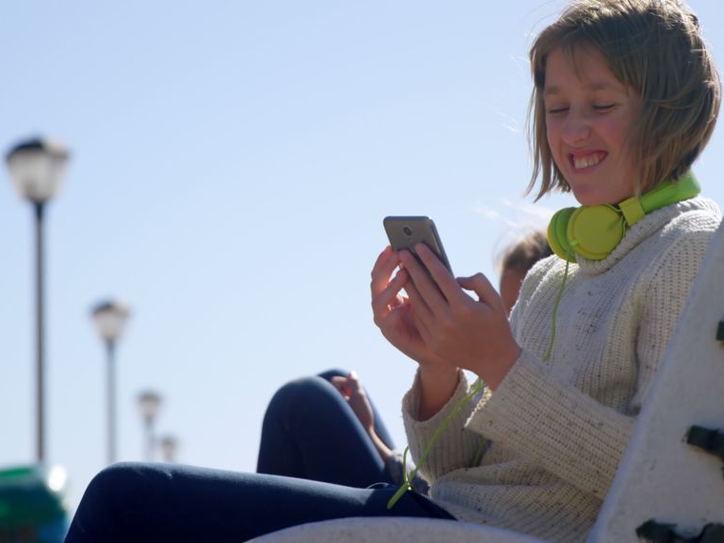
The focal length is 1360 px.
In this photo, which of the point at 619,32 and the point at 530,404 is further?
the point at 619,32

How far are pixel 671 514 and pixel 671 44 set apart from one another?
4.41 feet

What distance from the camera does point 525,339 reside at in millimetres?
3319

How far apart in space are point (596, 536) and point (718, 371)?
1.10 ft

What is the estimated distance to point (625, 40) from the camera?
308 centimetres

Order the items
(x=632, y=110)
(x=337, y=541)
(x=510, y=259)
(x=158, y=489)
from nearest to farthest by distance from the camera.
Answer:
(x=337, y=541) < (x=158, y=489) < (x=632, y=110) < (x=510, y=259)

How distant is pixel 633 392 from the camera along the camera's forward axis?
9.55 ft

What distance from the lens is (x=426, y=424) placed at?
3.18 m

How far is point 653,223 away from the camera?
303cm

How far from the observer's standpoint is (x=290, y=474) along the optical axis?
12.1ft

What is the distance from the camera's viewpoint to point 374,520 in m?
2.13

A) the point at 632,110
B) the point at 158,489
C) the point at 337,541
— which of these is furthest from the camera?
the point at 632,110

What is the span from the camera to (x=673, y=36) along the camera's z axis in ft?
10.3

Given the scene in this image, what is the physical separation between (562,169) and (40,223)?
1055 cm

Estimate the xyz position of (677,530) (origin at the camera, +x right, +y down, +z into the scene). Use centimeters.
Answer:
(50, 41, 215)

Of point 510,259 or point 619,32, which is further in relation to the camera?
point 510,259

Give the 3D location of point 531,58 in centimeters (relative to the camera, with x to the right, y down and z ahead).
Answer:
(42, -53, 340)

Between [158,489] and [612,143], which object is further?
[612,143]

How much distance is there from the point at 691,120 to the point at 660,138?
0.30ft

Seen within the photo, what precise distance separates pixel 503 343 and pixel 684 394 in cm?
48

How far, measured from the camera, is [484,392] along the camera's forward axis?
301cm

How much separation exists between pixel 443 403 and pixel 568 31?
0.92m

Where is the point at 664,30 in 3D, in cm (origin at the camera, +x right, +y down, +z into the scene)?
(70, -56, 313)
